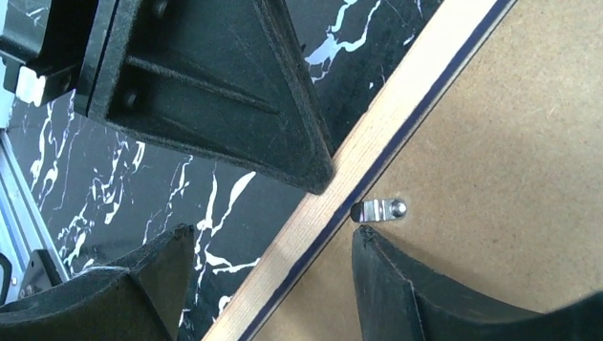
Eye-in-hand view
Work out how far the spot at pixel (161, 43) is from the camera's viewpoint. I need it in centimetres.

~12.1 centimetres

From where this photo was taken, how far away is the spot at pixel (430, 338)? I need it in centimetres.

~6.8 centimetres

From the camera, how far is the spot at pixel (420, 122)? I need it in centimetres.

~14.5 centimetres

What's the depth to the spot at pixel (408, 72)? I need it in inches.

~5.5 inches

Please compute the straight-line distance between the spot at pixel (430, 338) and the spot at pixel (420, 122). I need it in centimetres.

~9.0 centimetres

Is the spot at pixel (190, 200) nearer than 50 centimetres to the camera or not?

Yes

